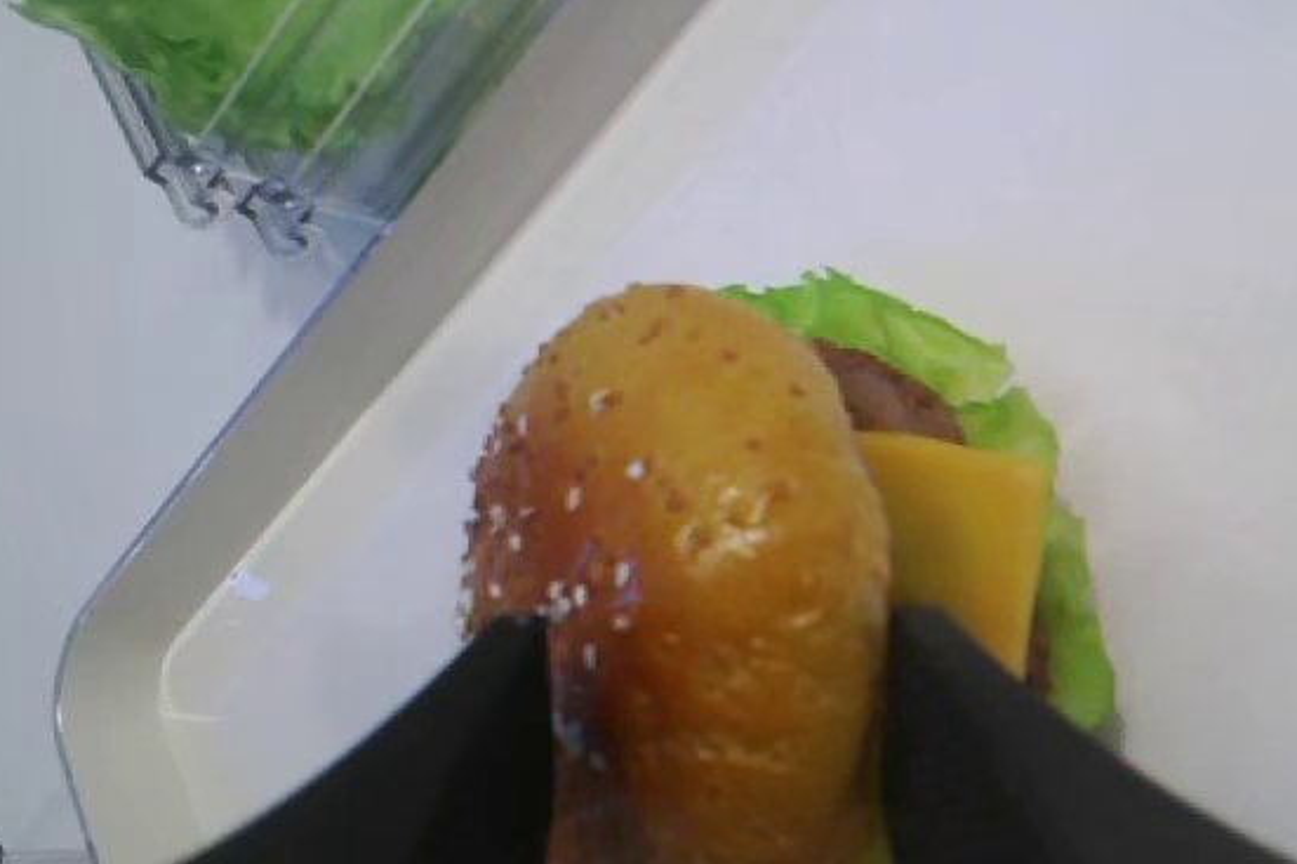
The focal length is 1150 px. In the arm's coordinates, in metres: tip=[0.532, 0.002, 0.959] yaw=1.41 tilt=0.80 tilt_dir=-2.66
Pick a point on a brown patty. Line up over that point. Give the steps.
Brown patty: at (883, 401)
Going straight down, the gripper lands at: (711, 738)
Gap right in the picture ≈ 0.002 m
Gap up in the picture ≈ 0.049 m
Picture right, in the arm's axes = (cos(yaw), sin(yaw)) = (cos(1.41), sin(1.41)) = (0.160, 0.987)
Picture up, in the arm's axes = (-sin(yaw), cos(yaw)) = (-0.987, 0.160)
Move = gap right × picture right + gap up × picture up = 0.002 × (0.160, 0.987) + 0.049 × (-0.987, 0.160) = (-0.048, 0.010) m
New position = tip + move = (0.532, 0.002) + (-0.048, 0.010) = (0.484, 0.012) m
Length of the move = √((-0.048)² + 0.010²) = 0.049 m
Already lined up (within 0.02 m)? 0.049 ≥ 0.02, so no
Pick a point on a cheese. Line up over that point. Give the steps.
Cheese: at (968, 512)
Going straight down, the gripper lands at: (711, 738)
Gap right in the picture ≈ 0.016 m
Gap up in the picture ≈ 0.029 m
Picture right, in the arm's axes = (cos(yaw), sin(yaw)) = (cos(1.41), sin(1.41)) = (0.160, 0.987)
Picture up, in the arm's axes = (-sin(yaw), cos(yaw)) = (-0.987, 0.160)
Move = gap right × picture right + gap up × picture up = 0.016 × (0.160, 0.987) + 0.029 × (-0.987, 0.160) = (-0.026, 0.020) m
New position = tip + move = (0.532, 0.002) + (-0.026, 0.020) = (0.506, 0.022) m
Length of the move = √((-0.026)² + 0.020²) = 0.033 m
Already lined up (within 0.02 m)? 0.033 ≥ 0.02, so no
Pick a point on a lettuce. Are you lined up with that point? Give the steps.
Lettuce: at (827, 307)
Going straight down, the gripper lands at: (711, 738)
Gap right in the picture ≈ -0.015 m, ignoring height (the point only appears right of the landing spot because of the viewpoint)
Gap up in the picture ≈ 0.074 m
Picture right, in the arm's axes = (cos(yaw), sin(yaw)) = (cos(1.41), sin(1.41)) = (0.160, 0.987)
Picture up, in the arm's axes = (-sin(yaw), cos(yaw)) = (-0.987, 0.160)
Move = gap right × picture right + gap up × picture up = -0.015 × (0.160, 0.987) + 0.074 × (-0.987, 0.160) = (-0.075, -0.003) m
New position = tip + move = (0.532, 0.002) + (-0.075, -0.003) = (0.457, -0.001) m
Length of the move = √((-0.075)² + (-0.003)²) = 0.075 m
Lined up (within 0.02 m)? 0.075 ≥ 0.02, so no
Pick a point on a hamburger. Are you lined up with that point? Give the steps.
Hamburger: at (733, 472)
Going straight down, the gripper lands at: (711, 738)
Gap right in the picture ≈ 0.009 m
Gap up in the picture ≈ 0.025 m
Picture right, in the arm's axes = (cos(yaw), sin(yaw)) = (cos(1.41), sin(1.41)) = (0.160, 0.987)
Picture up, in the arm's axes = (-sin(yaw), cos(yaw)) = (-0.987, 0.160)
Move = gap right × picture right + gap up × picture up = 0.009 × (0.160, 0.987) + 0.025 × (-0.987, 0.160) = (-0.023, 0.013) m
New position = tip + move = (0.532, 0.002) + (-0.023, 0.013) = (0.509, 0.015) m
Length of the move = √((-0.023)² + 0.013²) = 0.026 m
Lined up (within 0.02 m)? 0.026 ≥ 0.02, so no
